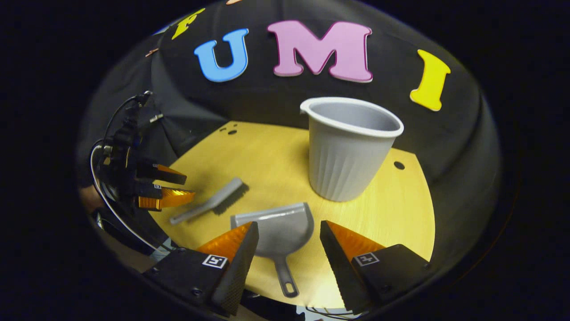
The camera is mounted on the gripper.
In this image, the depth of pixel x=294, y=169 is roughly 48.0 cm.
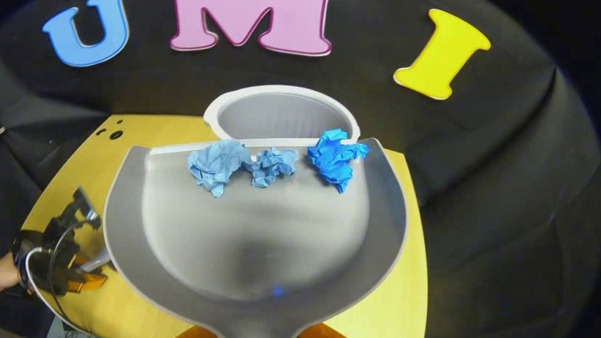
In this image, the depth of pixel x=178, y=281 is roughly 11.8 cm.
